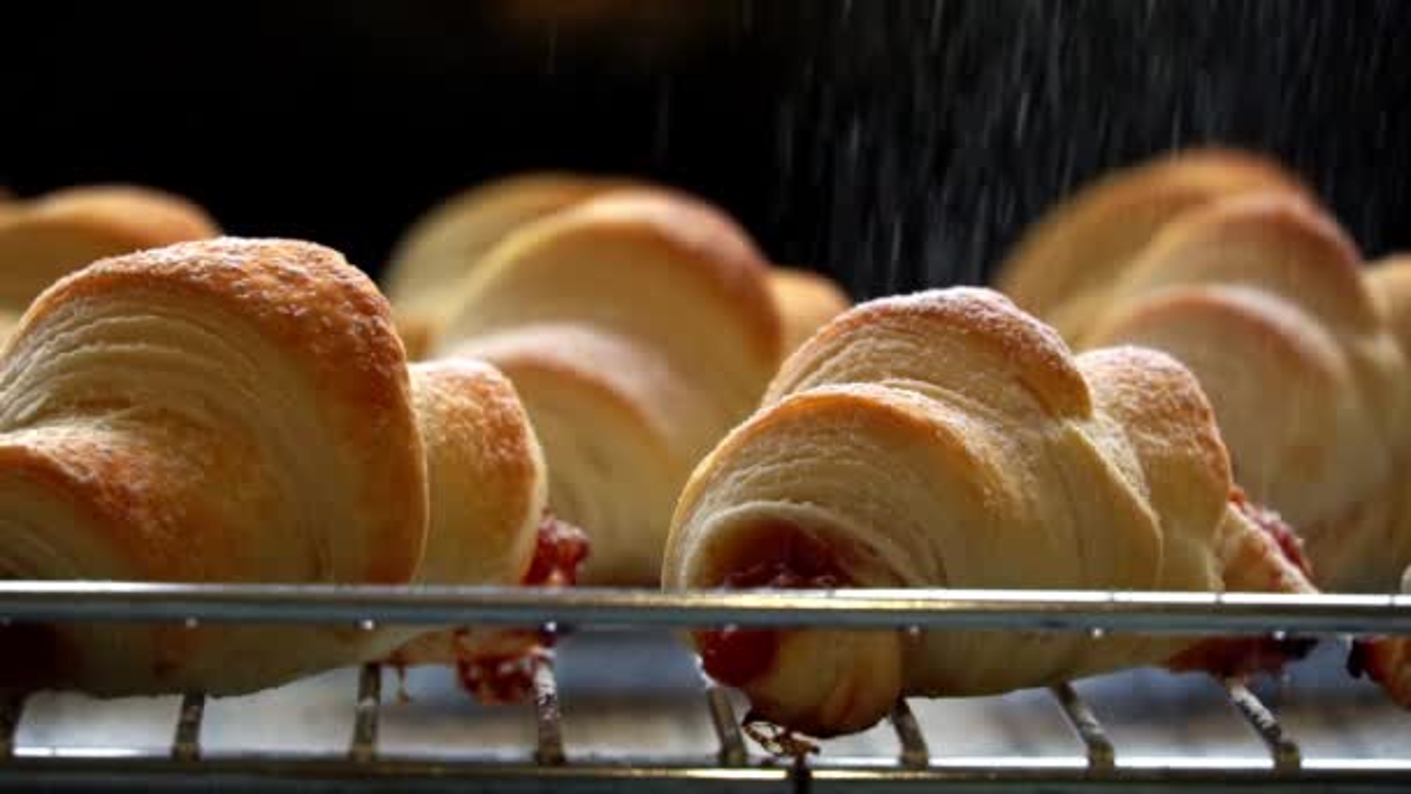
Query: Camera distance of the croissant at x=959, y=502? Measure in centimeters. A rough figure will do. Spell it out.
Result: forty-six centimetres
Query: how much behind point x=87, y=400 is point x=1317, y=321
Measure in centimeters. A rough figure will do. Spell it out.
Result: twenty centimetres
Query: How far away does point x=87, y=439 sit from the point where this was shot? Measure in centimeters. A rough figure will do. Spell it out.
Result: forty-five centimetres
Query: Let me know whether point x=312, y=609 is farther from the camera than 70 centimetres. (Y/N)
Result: N
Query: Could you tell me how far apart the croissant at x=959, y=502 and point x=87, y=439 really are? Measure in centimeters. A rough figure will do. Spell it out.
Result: thirteen centimetres
